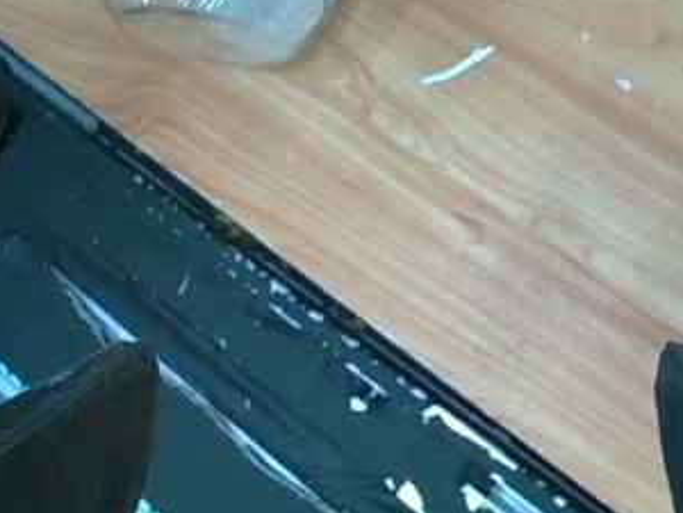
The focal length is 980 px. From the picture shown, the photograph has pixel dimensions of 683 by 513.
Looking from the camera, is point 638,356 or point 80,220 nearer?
point 638,356

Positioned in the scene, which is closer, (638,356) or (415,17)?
(638,356)

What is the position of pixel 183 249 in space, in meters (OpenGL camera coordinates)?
(-0.071, 0.003, -0.464)

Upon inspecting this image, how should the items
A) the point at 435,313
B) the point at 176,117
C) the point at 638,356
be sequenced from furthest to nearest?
the point at 176,117 > the point at 435,313 > the point at 638,356

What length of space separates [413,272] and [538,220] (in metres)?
0.057

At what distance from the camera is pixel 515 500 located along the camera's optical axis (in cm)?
37.4

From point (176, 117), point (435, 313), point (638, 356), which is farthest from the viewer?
point (176, 117)

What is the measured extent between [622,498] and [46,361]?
28.3 cm

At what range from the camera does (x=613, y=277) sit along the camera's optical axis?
1.195 feet

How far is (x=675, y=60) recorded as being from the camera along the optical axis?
36.2cm

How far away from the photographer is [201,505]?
1.436 feet

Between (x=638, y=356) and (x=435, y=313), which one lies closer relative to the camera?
(x=638, y=356)

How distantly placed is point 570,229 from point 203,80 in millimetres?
195

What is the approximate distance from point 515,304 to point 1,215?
28.0 cm

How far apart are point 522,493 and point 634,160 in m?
0.135

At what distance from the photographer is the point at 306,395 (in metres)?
0.423

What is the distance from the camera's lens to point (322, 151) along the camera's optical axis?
43.4 centimetres

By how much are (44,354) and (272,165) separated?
15.0cm

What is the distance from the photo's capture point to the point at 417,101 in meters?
0.414

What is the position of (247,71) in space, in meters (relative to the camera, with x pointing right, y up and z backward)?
(-0.042, 0.085, -0.457)

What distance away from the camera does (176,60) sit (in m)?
0.479

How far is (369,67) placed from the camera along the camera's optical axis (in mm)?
427

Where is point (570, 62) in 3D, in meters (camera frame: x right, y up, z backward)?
(0.092, 0.077, -0.382)
